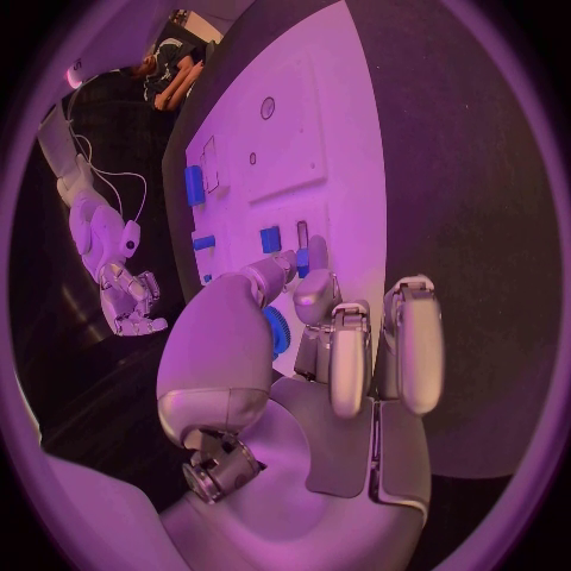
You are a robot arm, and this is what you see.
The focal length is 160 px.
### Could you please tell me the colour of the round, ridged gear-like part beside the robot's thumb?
It is blue.

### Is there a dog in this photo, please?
No, there isn't.

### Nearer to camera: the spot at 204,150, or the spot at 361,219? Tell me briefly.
The spot at 361,219 sits closer.

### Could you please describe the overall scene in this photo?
A metallic robot hand reaches over a pale board that holds several small parts, all under purple-tinted lighting. Another robot hand and arm are visible on the left against a dark background. Part of a person can be seen near the top left.

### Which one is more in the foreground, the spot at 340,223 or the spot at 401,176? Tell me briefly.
The spot at 401,176.

